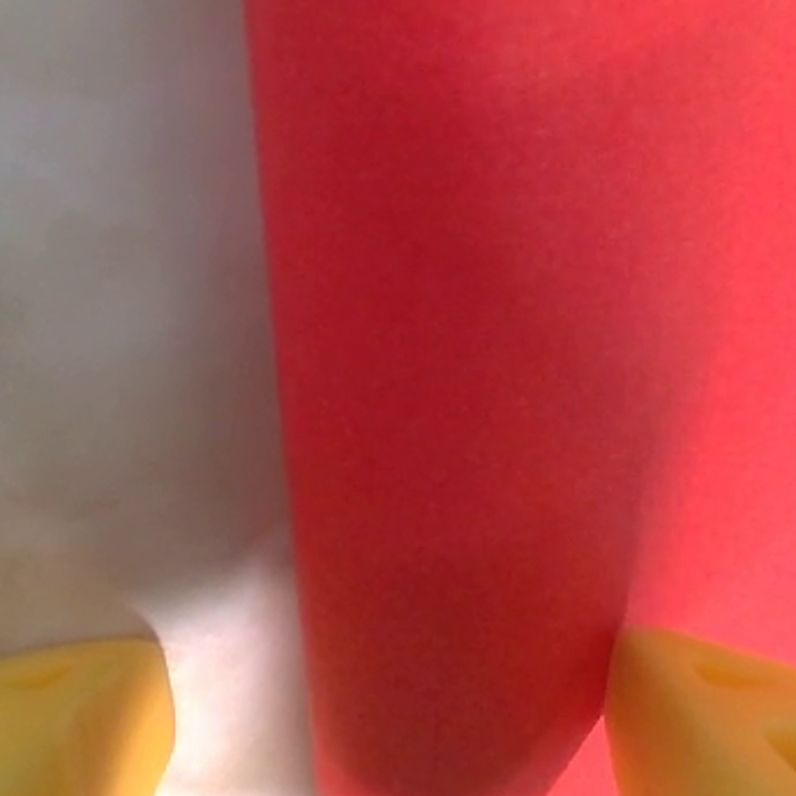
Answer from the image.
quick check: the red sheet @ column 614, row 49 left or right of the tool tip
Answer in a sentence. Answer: In the photo, the red sheet @ column 614, row 49 is found to the right of the gripper.
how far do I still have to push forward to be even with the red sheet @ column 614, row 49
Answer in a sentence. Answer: Looking down the gripper's axis, the fingertips are behind the red sheet @ column 614, row 49 by 1.2 cm.
